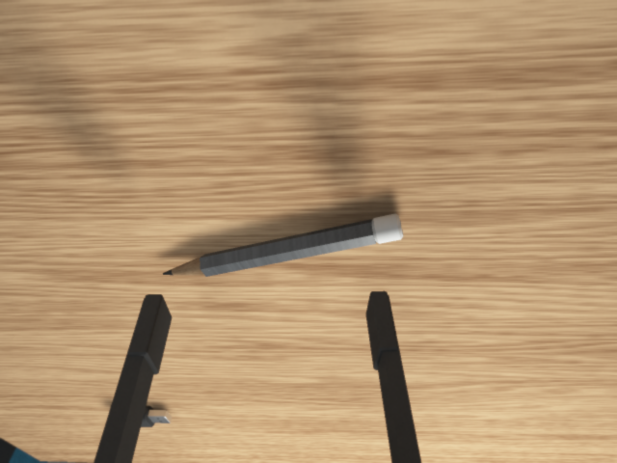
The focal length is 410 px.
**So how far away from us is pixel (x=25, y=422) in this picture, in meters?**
about 0.307 meters

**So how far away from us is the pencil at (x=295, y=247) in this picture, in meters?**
about 0.147 meters

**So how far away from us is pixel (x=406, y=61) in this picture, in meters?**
about 0.106 meters

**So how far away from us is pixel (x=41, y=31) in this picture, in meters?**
about 0.104 meters

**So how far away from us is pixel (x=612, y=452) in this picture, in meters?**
about 0.307 meters

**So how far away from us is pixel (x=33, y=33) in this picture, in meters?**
about 0.104 meters

